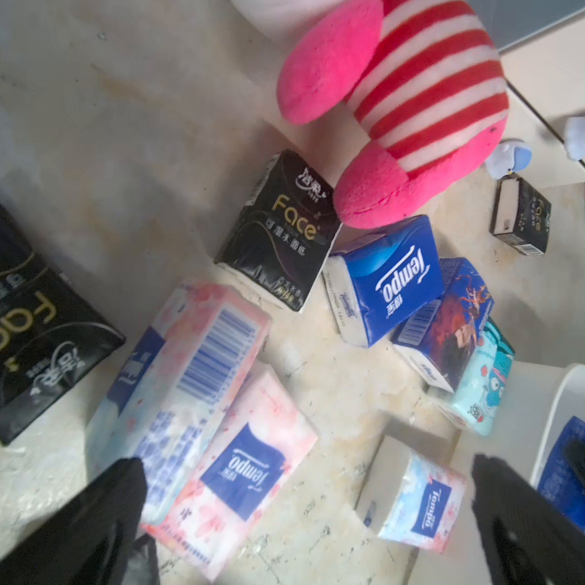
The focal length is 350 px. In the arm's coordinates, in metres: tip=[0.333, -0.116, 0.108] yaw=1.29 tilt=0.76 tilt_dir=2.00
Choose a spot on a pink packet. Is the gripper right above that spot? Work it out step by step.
Pink packet: pixel (247, 460)
Going straight down, the gripper lands at: (224, 402)
Offset right in the image: about 0.009 m
Offset up in the image: about -0.025 m
Image right, in the arm's axes = (cos(yaw), sin(yaw)) = (cos(1.29), sin(1.29)) = (0.277, 0.961)
Image up, in the arm's axes = (-sin(yaw), cos(yaw)) = (-0.961, 0.277)
Move = offset right * image right + offset up * image up = 0.009 * (0.277, 0.961) + (-0.025) * (-0.961, 0.277) = (0.027, 0.002) m
Goal = tip + move = (0.333, -0.116) + (0.027, 0.002) = (0.360, -0.114) m
Length of the move = sqrt(0.027^2 + 0.002^2) = 0.027 m
Lined up (within 0.02 m)? 0.027 >= 0.02, so no
